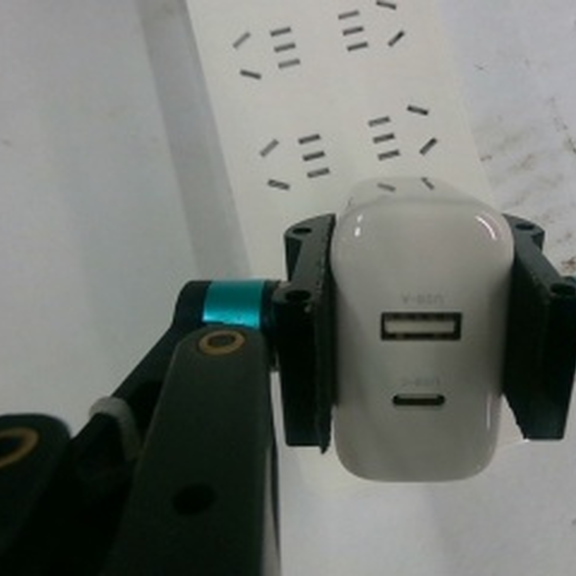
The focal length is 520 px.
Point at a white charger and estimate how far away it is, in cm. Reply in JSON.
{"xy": [421, 241], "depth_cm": 9.4}
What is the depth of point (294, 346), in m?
0.08
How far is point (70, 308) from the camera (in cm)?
20.4
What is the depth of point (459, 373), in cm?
10.1
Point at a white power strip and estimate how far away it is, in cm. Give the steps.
Position in the image: (334, 85)
Opposite edges: (223, 141), (455, 81)
Span in the image = sqrt((455 - 223)^2 + (141 - 81)^2) = 240 px
True span ≈ 8.5 cm
Depth = focal length * true span / span in the image = 520 * 8.5 / 240 = 18.4 cm
